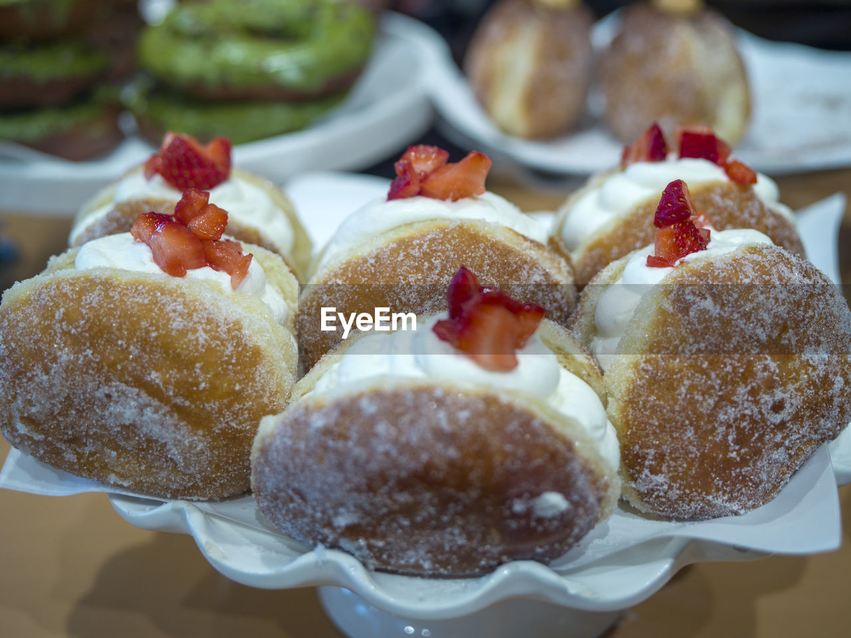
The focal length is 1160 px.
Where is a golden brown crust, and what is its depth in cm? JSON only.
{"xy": [428, 479], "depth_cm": 27.4}
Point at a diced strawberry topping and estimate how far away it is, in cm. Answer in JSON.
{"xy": [192, 239], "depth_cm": 31.7}
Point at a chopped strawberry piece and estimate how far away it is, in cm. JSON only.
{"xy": [486, 322], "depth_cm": 28.1}
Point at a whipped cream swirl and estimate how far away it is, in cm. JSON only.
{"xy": [464, 370], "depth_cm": 27.9}
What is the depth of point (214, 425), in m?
0.310
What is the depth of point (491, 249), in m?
0.329
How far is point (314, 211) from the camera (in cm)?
49.0
